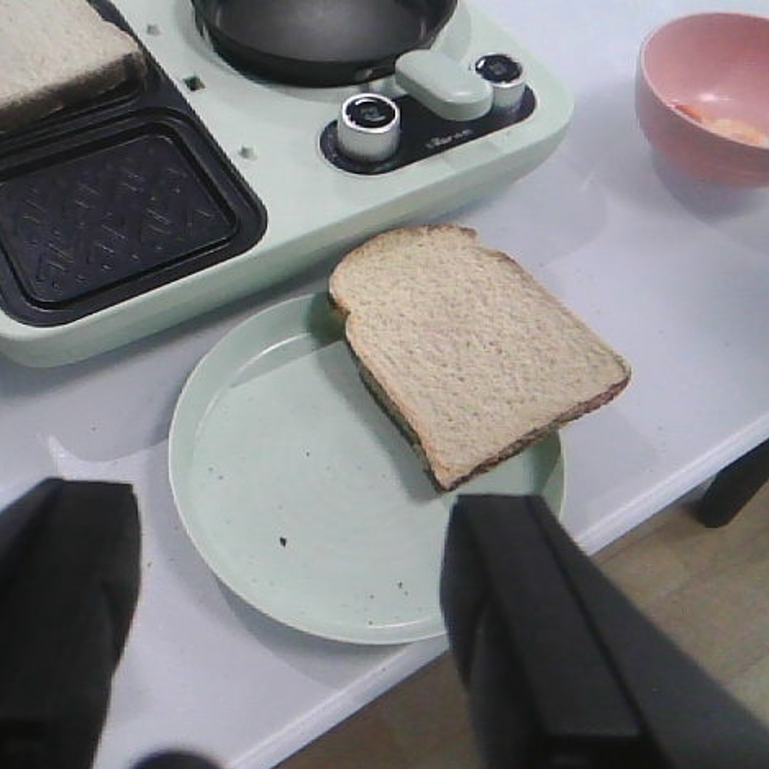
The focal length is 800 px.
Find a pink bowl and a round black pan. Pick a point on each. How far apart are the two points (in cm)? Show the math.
Pink bowl: at (733, 66), depth ≈ 53.4 cm
Round black pan: at (295, 41), depth ≈ 50.3 cm
Gap in the image plane ≈ 28.8 cm
Depth gap = 53.4 - 50.3 = 3.1 cm
Total distance = √(gap in the image plane² + depth gap²) = √(28.8² + 3.1²) = 29.0 cm
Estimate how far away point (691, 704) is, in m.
0.07
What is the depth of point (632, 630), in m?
0.08
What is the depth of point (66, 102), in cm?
45.4
